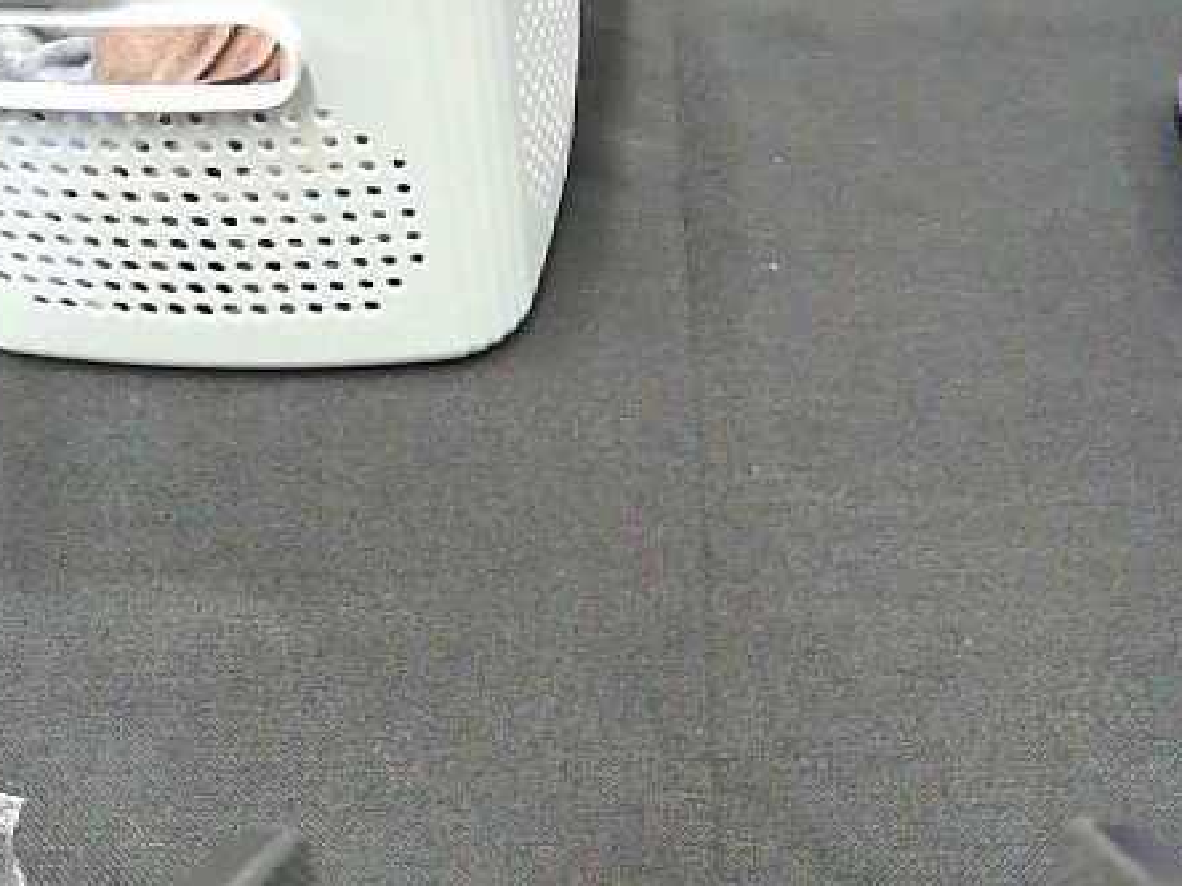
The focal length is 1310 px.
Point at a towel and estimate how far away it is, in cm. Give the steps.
Location: (137, 54)
Endpoints: (94, 55), (283, 55)
Apparent size = 283 - 94 = 189 px
Real size ≈ 5.1 cm
Distance from the camera = focal length * real size / apparent size = 1310 * 5.1 / 189 = 35.3 cm
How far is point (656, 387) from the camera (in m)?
0.453
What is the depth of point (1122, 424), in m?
0.445
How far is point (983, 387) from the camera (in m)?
0.456
